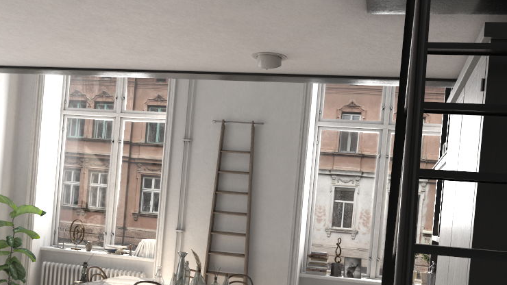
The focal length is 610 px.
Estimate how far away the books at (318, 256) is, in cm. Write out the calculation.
Opposite edges: (307, 256), (328, 256)
True span ≈ 26.1 cm
Apparent span = 328 − 307 = 21 px
Distance = focal length × true span ÷ apparent span = 610 × 26.1 ÷ 21 = 758.1 cm
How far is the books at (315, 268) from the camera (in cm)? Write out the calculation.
Opposite edges: (306, 268), (327, 269)
True span ≈ 27.1 cm
Apparent span = √((327 − 306)² + (269 − 268)²) = 21 px
Distance = focal length × true span ÷ apparent span = 610 × 27.1 ÷ 21 = 787.2 cm
